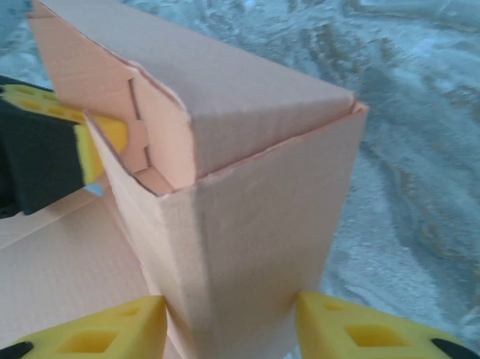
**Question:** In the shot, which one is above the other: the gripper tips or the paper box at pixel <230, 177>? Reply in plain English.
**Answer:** The paper box at pixel <230, 177> appears above the gripper tips in the shot.

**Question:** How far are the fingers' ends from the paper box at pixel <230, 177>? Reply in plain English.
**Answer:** 55 mm in a straight line.

